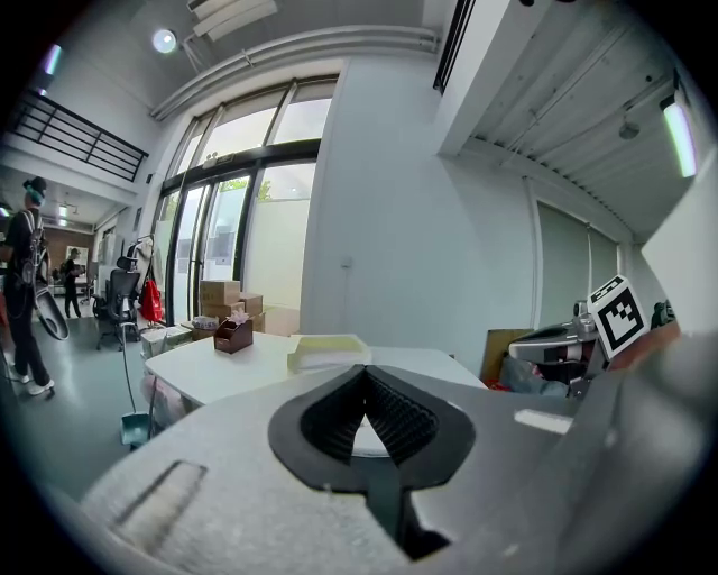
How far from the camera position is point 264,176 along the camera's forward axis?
71.57 inches

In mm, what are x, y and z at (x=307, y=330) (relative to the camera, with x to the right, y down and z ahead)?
(-442, 394, 1383)

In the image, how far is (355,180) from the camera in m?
1.40

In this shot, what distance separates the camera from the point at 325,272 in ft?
4.61

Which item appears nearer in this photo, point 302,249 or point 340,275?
point 340,275

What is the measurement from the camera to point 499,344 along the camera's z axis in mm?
1298

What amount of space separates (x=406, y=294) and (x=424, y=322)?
285mm

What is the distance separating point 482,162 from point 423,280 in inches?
58.07

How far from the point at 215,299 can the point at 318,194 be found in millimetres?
1200

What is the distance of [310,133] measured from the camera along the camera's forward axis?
68.37 inches

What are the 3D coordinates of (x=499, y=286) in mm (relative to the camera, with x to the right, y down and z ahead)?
(1296, 22, 1313)

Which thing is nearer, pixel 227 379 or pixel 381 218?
pixel 227 379

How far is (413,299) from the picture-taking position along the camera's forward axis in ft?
4.46

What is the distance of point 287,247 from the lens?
1765 mm

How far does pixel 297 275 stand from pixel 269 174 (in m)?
1.42

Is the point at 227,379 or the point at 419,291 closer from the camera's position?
the point at 227,379

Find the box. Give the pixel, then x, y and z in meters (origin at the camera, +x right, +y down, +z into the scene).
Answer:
(325,352), at (-0.151, 0.300, 0.715)

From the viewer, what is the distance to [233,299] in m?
1.17
